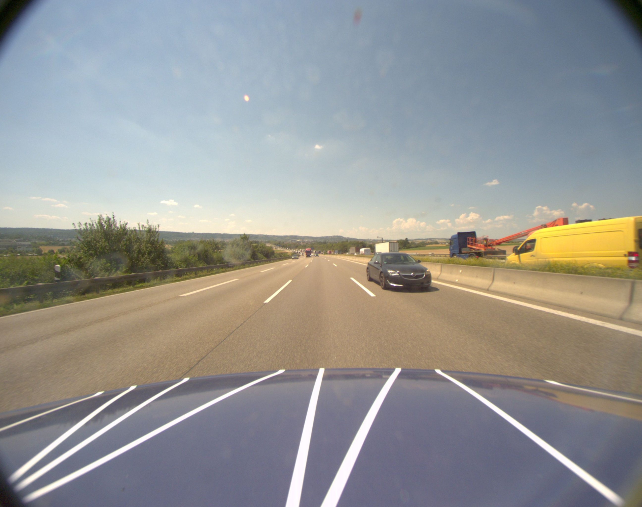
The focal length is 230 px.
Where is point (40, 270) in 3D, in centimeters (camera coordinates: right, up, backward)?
(-1335, -68, -1071)

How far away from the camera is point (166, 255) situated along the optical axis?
2089 cm

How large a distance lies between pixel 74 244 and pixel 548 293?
2507 cm

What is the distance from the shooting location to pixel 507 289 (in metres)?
7.27

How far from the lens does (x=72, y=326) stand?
5.83 meters

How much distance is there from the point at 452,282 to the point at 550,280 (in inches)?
168

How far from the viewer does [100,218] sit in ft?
50.3

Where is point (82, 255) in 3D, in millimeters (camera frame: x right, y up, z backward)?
(-15851, 35, -14908)

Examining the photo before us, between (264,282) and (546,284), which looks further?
(264,282)

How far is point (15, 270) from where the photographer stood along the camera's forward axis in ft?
32.7

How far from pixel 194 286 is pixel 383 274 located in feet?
34.2

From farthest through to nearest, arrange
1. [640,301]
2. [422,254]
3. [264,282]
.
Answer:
[422,254] → [264,282] → [640,301]

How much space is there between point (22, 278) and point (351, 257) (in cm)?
3977

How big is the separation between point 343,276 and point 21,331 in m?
13.6

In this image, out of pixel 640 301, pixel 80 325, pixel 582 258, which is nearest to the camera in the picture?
pixel 640 301

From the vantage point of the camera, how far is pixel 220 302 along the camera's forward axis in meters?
8.20

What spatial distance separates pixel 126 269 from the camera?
49.5 feet

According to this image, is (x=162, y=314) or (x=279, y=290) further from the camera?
(x=279, y=290)

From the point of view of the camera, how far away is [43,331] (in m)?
5.50

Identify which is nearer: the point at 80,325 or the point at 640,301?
the point at 640,301

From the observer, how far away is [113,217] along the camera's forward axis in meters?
16.4

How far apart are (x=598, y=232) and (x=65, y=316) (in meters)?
18.8

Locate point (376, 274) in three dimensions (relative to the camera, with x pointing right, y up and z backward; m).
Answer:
(2.79, -0.94, -11.55)
